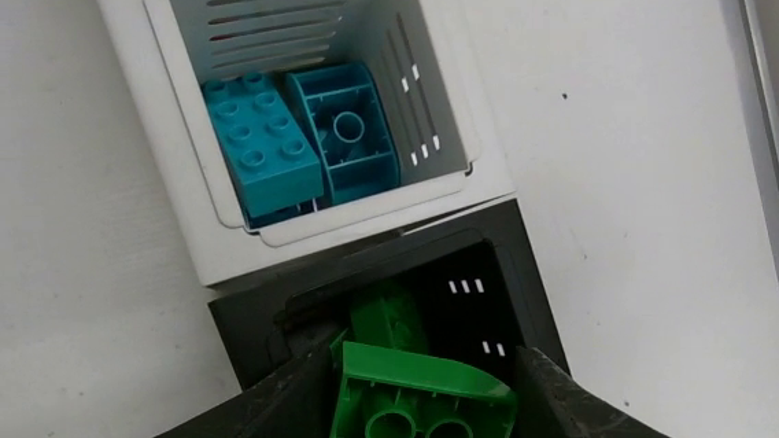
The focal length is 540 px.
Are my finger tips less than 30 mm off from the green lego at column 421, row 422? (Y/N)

Y

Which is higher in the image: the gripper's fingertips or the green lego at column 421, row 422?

the gripper's fingertips

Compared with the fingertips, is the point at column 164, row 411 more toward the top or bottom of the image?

bottom

